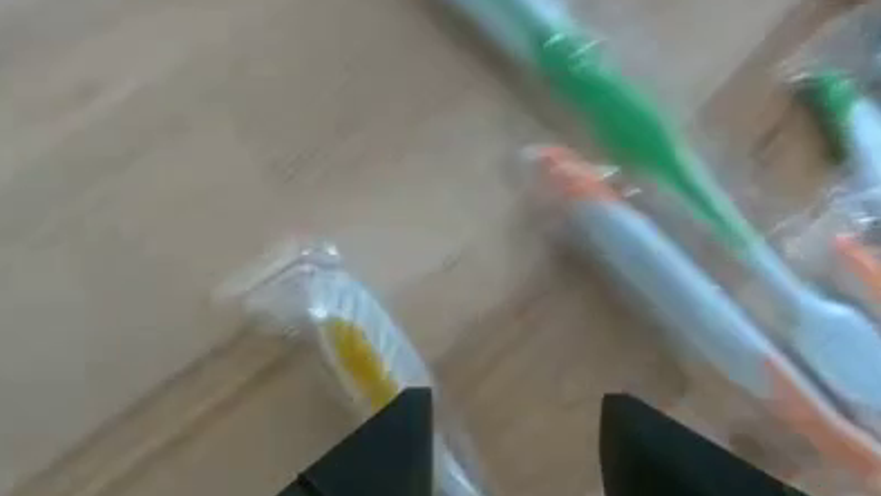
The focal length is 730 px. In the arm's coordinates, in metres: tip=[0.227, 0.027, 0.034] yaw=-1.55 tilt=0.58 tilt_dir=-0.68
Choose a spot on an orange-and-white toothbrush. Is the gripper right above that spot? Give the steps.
Orange-and-white toothbrush: at (379, 376)
Going straight down, the gripper lands at: (445, 419)
Error right in the image ≈ -0.013 m
Error up in the image ≈ 0.008 m
Image right, in the arm's axes = (cos(yaw), sin(yaw)) = (cos(-1.55), sin(-1.55)) = (0.021, -1.000)
Image up, in the arm's axes = (-sin(yaw), cos(yaw)) = (1.000, 0.021)
Move = error right × image right + error up × image up = -0.013 × (0.021, -1.000) + 0.008 × (1.000, 0.021) = (0.008, 0.013) m
New position = tip + move = (0.227, 0.027) + (0.008, 0.013) = (0.235, 0.040) m
Distance to move = √(0.008² + 0.013²) = 0.015 m
Lined up (within 0.02 m)? 0.015 < 0.02, so yes
